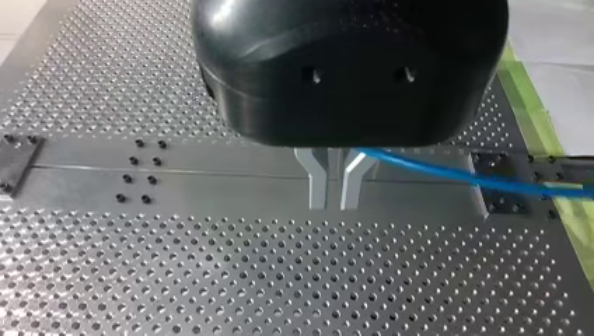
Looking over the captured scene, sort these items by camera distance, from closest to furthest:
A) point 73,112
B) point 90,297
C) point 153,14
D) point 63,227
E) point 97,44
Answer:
1. point 90,297
2. point 63,227
3. point 73,112
4. point 97,44
5. point 153,14

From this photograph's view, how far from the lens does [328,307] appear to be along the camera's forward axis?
447 millimetres

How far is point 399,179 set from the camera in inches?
21.82

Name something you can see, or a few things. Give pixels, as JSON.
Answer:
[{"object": "blue cable", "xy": [449, 172]}]

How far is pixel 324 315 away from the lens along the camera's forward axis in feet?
1.446

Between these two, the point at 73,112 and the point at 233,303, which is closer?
the point at 233,303

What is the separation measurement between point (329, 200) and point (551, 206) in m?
0.277

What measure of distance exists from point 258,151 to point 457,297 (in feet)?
0.993

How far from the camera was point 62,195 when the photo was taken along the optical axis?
1.705 feet

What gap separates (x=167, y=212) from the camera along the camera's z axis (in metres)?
0.511

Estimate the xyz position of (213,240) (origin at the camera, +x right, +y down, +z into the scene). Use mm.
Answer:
(-102, 68, 491)

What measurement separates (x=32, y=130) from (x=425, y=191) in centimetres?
53.1

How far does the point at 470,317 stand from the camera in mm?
447

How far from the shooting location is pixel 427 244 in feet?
1.641

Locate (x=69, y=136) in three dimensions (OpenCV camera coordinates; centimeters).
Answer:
(-31.5, -6.1, 57.9)

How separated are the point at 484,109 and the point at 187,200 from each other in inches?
17.72

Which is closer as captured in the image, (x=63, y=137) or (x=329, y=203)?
(x=329, y=203)

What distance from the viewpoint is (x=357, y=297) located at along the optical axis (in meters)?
0.454
